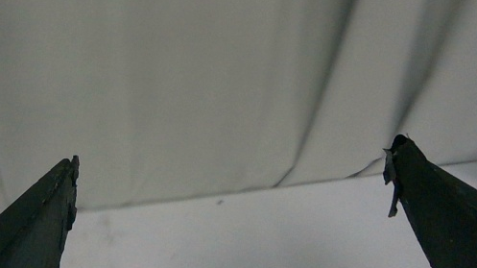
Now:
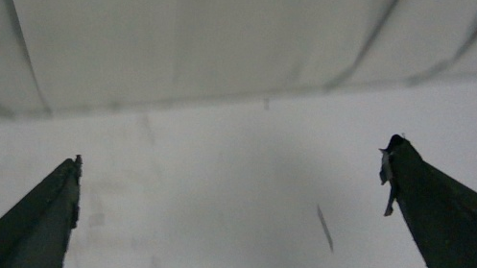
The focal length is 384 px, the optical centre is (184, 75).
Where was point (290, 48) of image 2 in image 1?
[232, 151]
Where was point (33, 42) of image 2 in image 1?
[1, 154]
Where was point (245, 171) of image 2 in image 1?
out of view
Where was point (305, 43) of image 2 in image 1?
[245, 147]
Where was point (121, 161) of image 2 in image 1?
[80, 264]
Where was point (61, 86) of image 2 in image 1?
hidden
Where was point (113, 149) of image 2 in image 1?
[74, 251]
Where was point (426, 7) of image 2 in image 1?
[342, 113]
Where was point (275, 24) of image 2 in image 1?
[215, 132]
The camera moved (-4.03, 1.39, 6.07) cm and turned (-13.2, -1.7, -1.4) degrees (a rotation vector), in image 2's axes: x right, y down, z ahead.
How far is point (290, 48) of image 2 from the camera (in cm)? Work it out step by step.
In image 1: (232, 151)
Lens distortion: small
Without the rotation = (232, 151) rotated by (13.2, 1.7, 1.4) degrees = (242, 63)
Disparity in x = 242 - 290 = -48 px
Pixels from centre = 242 - 184 = 58 px
Depth = (focal length · move right - pixels from centre · move ahead) / disparity = (384 · (-4.03) - 58 · 6.07) / (-48) = (-1547.52 - 352.06) / (-48) = -1899.58 / (-48) = 39.6 cm
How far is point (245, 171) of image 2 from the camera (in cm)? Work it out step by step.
In image 1: out of view, so can't triangulate
Depth by eye ≈ 39.0 cm
